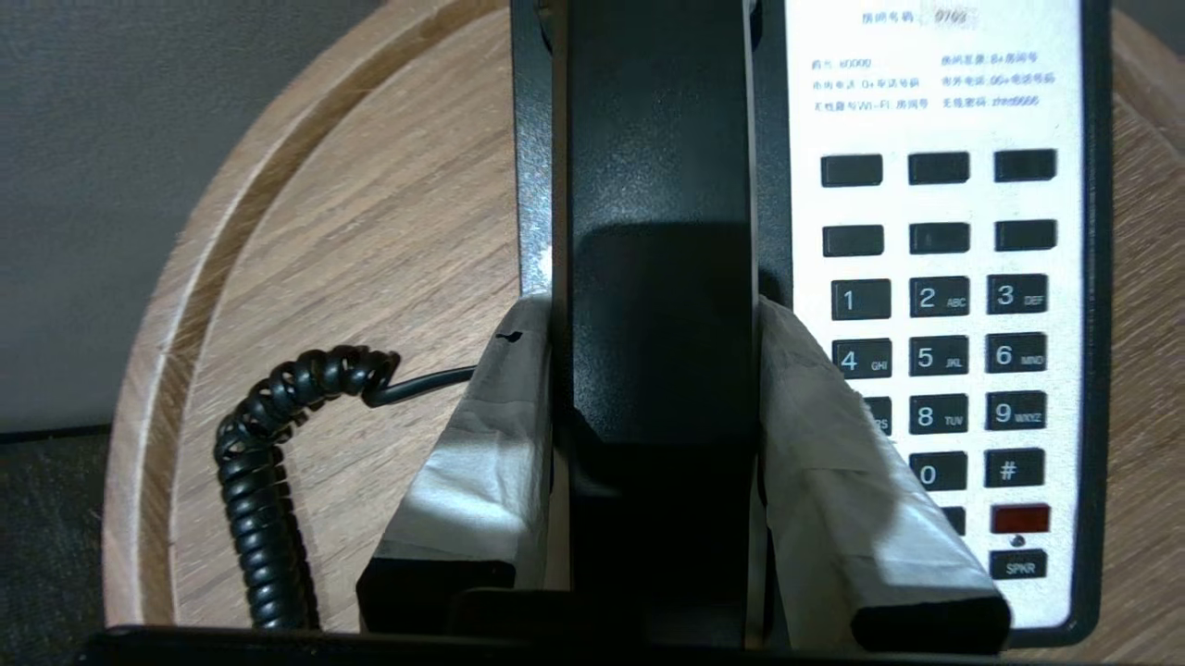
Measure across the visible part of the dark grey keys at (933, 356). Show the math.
Physical size ≈ 1.5 cm
Opposite edges: (910, 356), (967, 356)
Size in pixels = 967 − 910 = 57 px
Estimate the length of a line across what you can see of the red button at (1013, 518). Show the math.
Physical size ≈ 1.5 cm
Opposite edges: (991, 518), (1049, 518)
Size in pixels = 1049 − 991 = 58 px
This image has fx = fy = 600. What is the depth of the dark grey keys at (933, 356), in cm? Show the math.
Depth = focal length × physical size ÷ size in pixels = 600 × 1.5 ÷ 57 = 15.8 cm
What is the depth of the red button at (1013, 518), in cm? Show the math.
Depth = focal length × physical size ÷ size in pixels = 600 × 1.5 ÷ 58 = 15.5 cm
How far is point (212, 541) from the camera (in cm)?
18.9
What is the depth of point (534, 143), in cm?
14.3
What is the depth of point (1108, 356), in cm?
15.1
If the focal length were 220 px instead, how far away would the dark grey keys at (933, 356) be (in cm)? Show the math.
Depth = focal length × physical size ÷ size in pixels = 220 × 1.5 ÷ 57 = 5.8 cm
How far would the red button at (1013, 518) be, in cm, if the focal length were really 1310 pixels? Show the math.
Depth = focal length × physical size ÷ size in pixels = 1310 × 1.5 ÷ 58 = 33.9 cm
